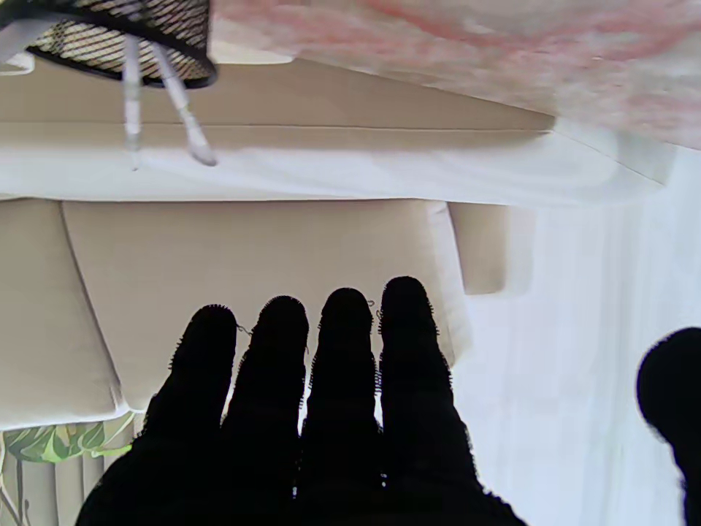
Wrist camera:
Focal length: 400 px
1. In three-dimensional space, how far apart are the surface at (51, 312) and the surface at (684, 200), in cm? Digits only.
91.7
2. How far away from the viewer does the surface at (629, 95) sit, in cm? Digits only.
44.0
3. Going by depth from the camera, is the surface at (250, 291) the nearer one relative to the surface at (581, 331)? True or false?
true
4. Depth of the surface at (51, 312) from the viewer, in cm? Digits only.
36.9
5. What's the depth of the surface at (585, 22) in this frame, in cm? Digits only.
29.9
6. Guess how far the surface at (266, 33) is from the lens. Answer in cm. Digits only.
37.5
